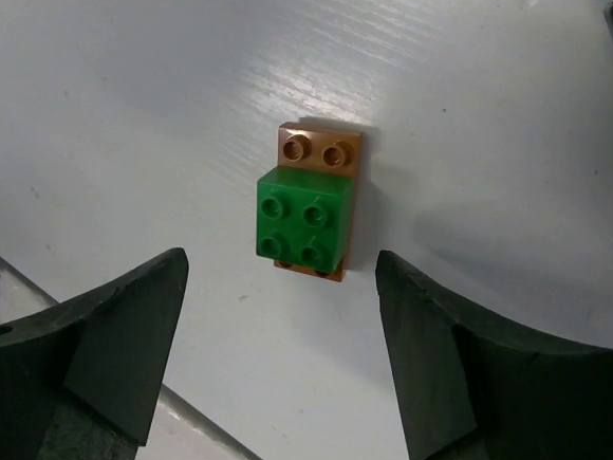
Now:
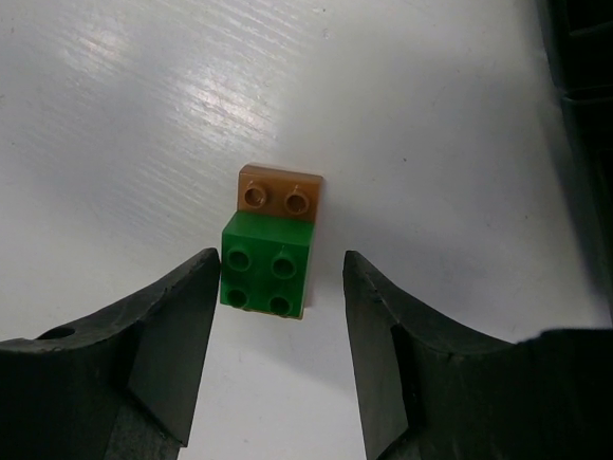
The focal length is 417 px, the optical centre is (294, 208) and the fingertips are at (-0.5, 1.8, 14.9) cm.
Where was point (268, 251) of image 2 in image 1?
[301, 199]
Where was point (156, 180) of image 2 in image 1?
[216, 143]
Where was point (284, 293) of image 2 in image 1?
[316, 243]
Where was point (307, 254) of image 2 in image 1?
[341, 204]
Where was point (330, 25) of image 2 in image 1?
out of view
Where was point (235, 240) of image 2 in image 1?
[268, 189]
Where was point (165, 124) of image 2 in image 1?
[220, 90]
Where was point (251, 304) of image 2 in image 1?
[283, 254]
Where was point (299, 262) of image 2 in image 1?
[331, 212]
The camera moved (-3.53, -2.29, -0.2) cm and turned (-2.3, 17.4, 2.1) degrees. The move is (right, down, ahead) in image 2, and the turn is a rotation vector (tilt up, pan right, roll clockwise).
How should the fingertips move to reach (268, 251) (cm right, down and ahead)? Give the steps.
In image 1: (301, 199)
Lens distortion: small
With the camera's turn undone = (301, 199) rotated by (2.3, -17.4, -2.1) degrees = (170, 184)
Shift in x = 170 - 268 = -98 px
Pixels from centre = 170 - 294 = -124 px
Depth = (focal length × move right - pixels from centre × move ahead) / shift = (417 × (-3.53) - (-124) × (-0.2)) / (-98) = (-1472.01 - 24.8) / (-98) = -1496.81 / (-98) = 15.3 cm
Right of the camera = (x - centre x) × depth / focal length = (268 - 294) × 15.3 / 417 = -1.0 cm
Down from the camera = (y - centre y) × depth / focal length = (251 - 208) × 15.3 / 417 = 1.6 cm
Offset = (right, down, depth) - fingertips = (-1.0, 1.6, 15.3) - (-0.5, 1.8, 14.9) = (-0.5, -0.2, 0.4) cm
Would closing now pinch that exact spot? yes
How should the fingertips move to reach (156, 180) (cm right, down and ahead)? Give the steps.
In image 1: (216, 143)
Lens distortion: small
With the camera's turn undone = (216, 143) rotated by (2.3, -17.4, -2.1) degrees = (68, 123)
Shift in x = 68 - 156 = -88 px
Pixels from centre = 68 - 294 = -226 px
Depth = (focal length × move right - pixels from centre × move ahead) / shift = (417 × (-3.53) - (-226) × (-0.2)) / (-88) = (-1472.01 - 45.2) / (-88) = -1517.21 / (-88) = 17.2 cm
Right of the camera = (x - centre x) × depth / focal length = (156 - 294) × 17.2 / 417 = -5.7 cm
Down from the camera = (y - centre y) × depth / focal length = (180 - 208) × 17.2 / 417 = -1.2 cm
Offset = (right, down, depth) - fingertips = (-5.7, -1.2, 17.2) - (-0.5, 1.8, 14.9) = (-5.2, -3.0, 2.3) cm
Would closing now pinch that exact spot? no
